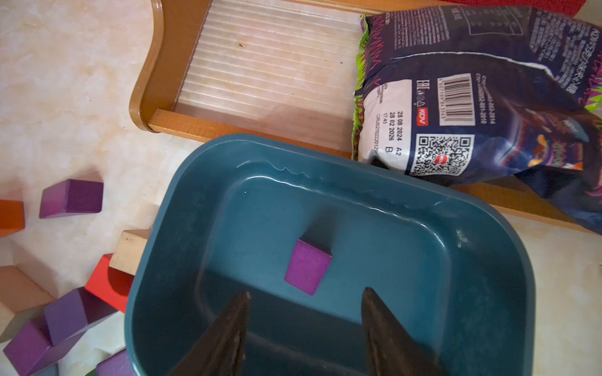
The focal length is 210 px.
Q: Looking at this frame, should the TCP go left to align with the small wood block at (109,282)? Answer yes or no.
A: yes
Q: Looking at this frame, should the TCP go left to align with the plain wood block at (132,242)? Answer yes or no.
A: yes
Q: Lateral offset, tool tip to the purple cube at (310,260) (mm)? Use signs: + is right.
A: 5
